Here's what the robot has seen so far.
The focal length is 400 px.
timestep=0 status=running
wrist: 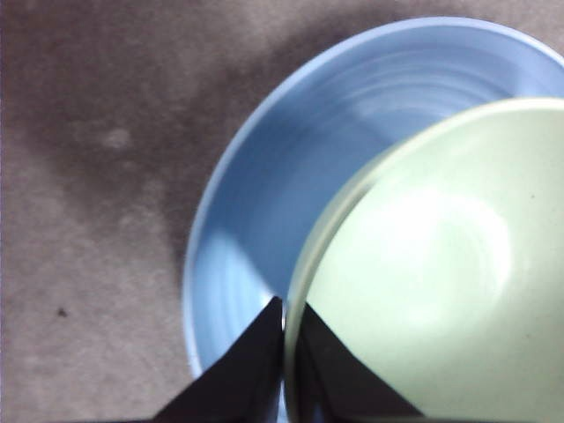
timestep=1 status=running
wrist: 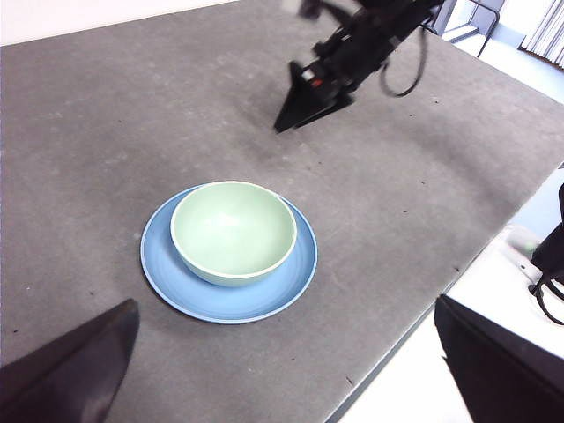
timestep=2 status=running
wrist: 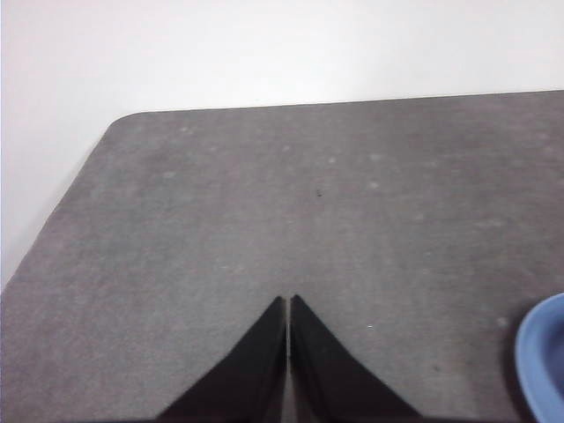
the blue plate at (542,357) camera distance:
32.7 cm.
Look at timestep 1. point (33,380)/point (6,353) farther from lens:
Point (6,353).
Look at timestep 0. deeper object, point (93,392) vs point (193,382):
Point (93,392).
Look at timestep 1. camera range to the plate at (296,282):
45.6 cm.
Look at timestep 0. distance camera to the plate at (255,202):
16.5 cm.
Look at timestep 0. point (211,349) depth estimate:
15.1 cm.
